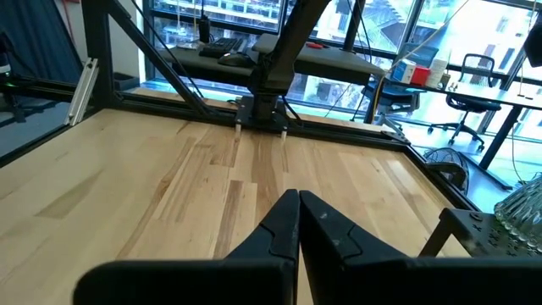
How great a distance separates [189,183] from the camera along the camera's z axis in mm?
426

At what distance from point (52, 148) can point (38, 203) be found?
0.487ft

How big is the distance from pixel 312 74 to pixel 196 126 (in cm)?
57.6

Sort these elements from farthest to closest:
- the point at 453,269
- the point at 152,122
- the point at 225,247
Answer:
the point at 152,122, the point at 225,247, the point at 453,269

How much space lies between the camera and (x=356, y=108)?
348.8 centimetres

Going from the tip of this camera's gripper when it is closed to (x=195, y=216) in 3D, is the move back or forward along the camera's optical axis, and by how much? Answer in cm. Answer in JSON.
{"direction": "forward", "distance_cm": 25.4}

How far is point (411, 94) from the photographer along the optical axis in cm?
323.9

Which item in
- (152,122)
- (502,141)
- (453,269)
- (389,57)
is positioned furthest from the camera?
(389,57)

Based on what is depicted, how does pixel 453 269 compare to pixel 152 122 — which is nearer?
pixel 453 269

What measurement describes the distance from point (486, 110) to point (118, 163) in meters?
4.162

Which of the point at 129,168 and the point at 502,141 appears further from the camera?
the point at 502,141

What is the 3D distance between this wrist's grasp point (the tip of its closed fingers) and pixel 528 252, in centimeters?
19.3

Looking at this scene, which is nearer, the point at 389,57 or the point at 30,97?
the point at 30,97

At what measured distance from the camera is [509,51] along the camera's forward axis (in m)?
3.469

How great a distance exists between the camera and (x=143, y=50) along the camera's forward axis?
0.576 m

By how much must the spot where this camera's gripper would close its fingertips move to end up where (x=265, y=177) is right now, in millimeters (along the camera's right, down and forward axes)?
(-28, 23, 370)

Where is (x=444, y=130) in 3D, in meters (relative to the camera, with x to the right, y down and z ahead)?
(2.326, -0.328, 3.760)

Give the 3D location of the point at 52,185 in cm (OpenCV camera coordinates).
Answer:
(-30.4, 4.3, 36.8)

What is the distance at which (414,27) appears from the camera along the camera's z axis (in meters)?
3.369

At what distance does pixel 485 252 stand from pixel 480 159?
3.809 meters

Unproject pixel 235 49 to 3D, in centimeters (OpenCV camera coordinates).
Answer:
(-15.9, -40.6, 106.6)

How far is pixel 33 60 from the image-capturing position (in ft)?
7.532

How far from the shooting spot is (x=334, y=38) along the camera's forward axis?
328.6 centimetres

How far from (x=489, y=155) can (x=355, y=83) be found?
2939 millimetres

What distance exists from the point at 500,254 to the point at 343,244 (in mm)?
188

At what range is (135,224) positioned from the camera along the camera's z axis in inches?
13.07

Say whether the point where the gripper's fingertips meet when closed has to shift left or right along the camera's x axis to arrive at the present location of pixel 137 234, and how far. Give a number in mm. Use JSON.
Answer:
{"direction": "left", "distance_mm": 173}
